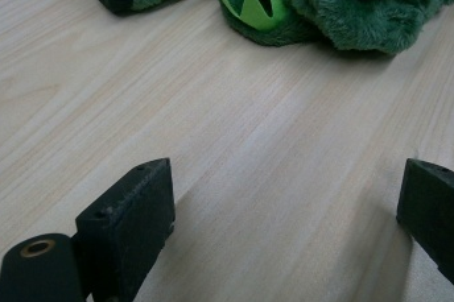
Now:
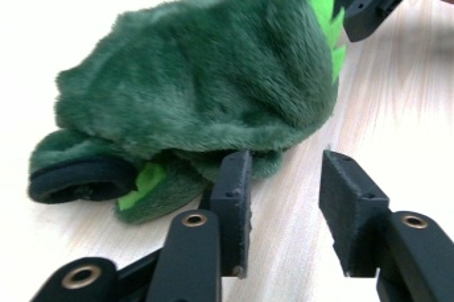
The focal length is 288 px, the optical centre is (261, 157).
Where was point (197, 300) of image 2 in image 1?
on the gripper
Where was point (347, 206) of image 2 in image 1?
on the gripper
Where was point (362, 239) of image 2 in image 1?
on the gripper
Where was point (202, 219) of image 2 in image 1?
on the gripper
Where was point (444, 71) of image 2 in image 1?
out of view
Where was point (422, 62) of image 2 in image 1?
out of view
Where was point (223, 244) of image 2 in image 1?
on the gripper
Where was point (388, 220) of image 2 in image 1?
on the gripper
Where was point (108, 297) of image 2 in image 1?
on the gripper
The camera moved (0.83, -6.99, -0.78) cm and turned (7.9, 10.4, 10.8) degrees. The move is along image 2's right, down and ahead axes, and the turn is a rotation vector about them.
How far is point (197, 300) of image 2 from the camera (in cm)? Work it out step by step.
In image 1: it moves with the camera, so can't triangulate
Estimated depth ~ 4.8 cm
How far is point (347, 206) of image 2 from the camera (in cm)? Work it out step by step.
In image 1: it moves with the camera, so can't triangulate
Estimated depth ~ 8.1 cm
